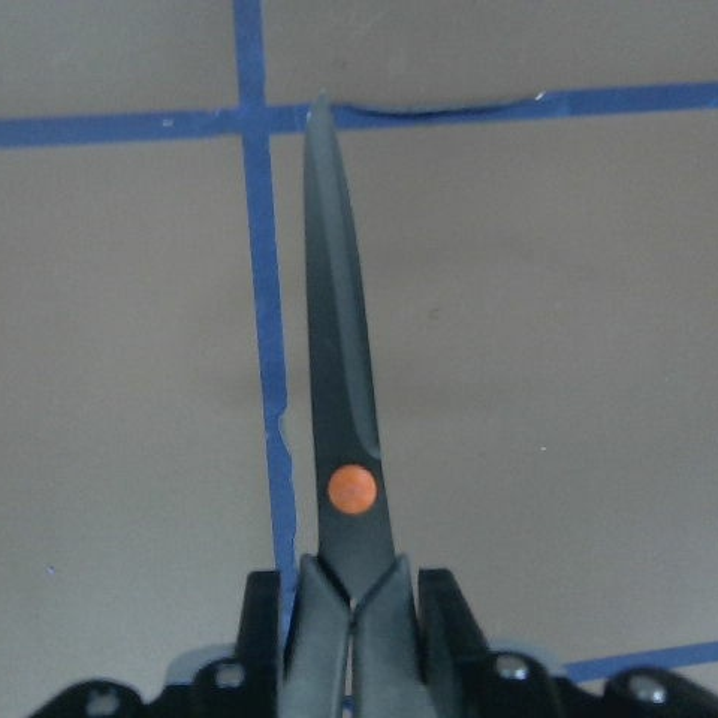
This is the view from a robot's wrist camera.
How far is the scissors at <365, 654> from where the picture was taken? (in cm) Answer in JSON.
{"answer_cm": 14.1}
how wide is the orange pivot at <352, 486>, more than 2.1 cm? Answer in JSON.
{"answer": false}
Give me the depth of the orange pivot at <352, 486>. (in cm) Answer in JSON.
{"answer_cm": 14.7}
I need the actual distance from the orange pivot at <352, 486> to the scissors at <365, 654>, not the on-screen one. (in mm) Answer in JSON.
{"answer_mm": 34}
